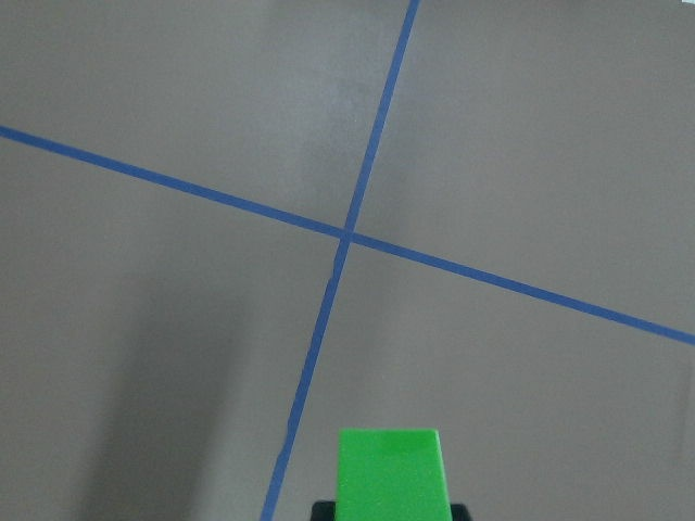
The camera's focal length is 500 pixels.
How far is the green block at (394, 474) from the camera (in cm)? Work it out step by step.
Physical span: about 3.2 cm
Opposite edges: (338, 474), (444, 474)
Apparent span = 444 - 338 = 106 px
Depth = focal length * physical span / apparent span = 500 * 3.2 / 106 = 15.1 cm
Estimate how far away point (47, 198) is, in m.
0.453
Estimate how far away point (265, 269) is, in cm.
46.7
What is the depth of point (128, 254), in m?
0.452
